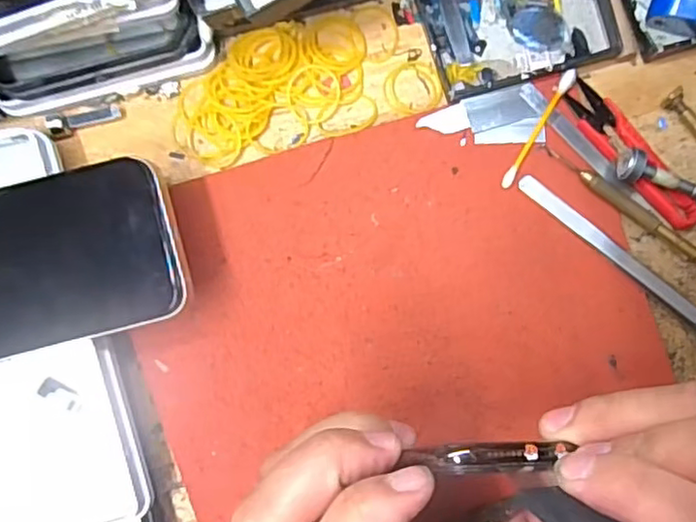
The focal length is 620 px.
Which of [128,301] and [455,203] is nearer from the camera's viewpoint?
[128,301]

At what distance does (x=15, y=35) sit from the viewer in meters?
0.286

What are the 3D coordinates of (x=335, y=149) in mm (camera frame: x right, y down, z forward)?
(-3, -56, 335)

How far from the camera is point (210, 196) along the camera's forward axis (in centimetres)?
33.8

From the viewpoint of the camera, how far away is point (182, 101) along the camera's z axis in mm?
346

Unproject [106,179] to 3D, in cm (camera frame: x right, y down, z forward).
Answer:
(-9.6, -3.2, 29.6)

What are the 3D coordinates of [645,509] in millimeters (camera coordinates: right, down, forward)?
(76, 64, 143)

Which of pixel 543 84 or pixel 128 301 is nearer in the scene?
pixel 128 301

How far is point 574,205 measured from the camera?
31.8cm

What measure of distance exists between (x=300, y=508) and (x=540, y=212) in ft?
0.671

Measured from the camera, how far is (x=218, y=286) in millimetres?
333

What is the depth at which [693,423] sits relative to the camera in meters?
0.150

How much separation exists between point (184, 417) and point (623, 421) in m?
0.223

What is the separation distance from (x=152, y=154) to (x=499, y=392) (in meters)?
0.211

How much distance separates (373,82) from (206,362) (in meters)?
0.166

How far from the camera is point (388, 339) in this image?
32.4 cm

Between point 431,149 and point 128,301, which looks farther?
point 431,149

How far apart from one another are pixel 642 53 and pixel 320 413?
260mm

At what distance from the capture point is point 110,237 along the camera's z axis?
0.295m

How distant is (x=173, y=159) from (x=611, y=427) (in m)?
0.254

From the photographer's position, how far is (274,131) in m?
0.342
